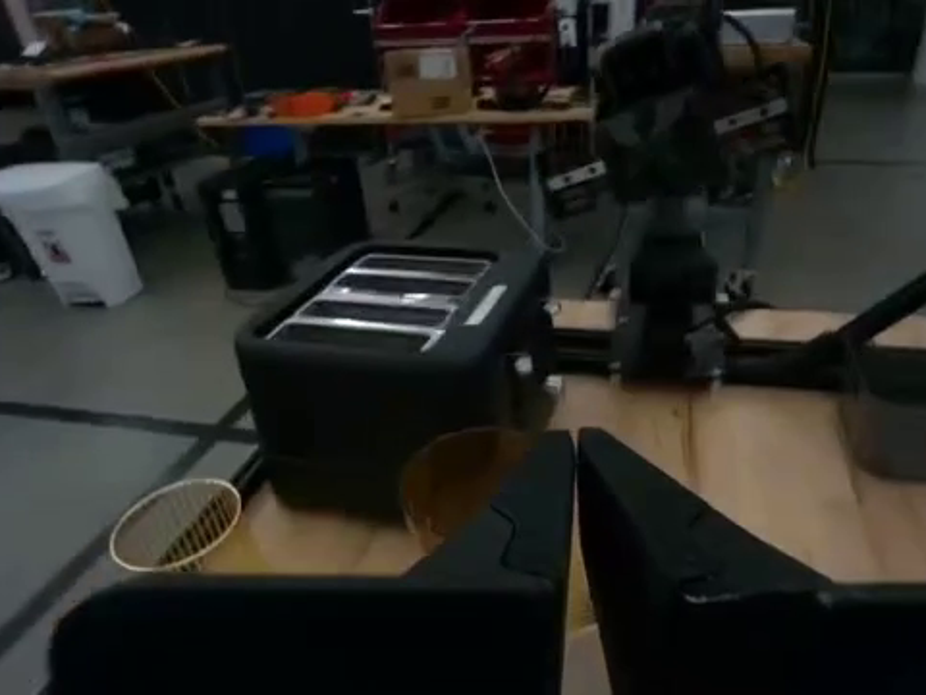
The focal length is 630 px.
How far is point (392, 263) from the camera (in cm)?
61.5
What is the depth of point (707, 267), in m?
0.63
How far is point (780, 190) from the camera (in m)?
3.84
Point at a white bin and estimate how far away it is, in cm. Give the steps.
Pixel: (72, 228)
Edge pixels: (33, 256), (119, 195)
Size in pixels = sqrt((119 - 33)^2 + (256 - 195)^2) = 105 px
True size ≈ 44.0 cm
Distance = focal length * true size / size in pixels = 630 * 44.0 / 105 = 264.0 cm
